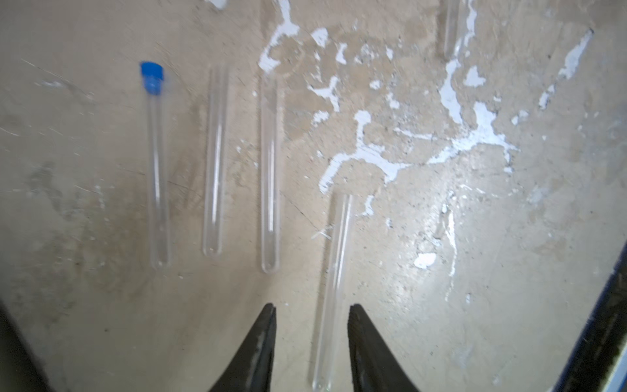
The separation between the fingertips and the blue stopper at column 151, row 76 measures 212 mm.
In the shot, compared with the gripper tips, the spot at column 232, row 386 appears lower.
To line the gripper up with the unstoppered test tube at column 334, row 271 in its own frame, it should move 18 mm right and 47 mm down.
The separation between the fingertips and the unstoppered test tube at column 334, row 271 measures 87 mm.
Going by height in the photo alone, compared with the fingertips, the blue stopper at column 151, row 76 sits higher.
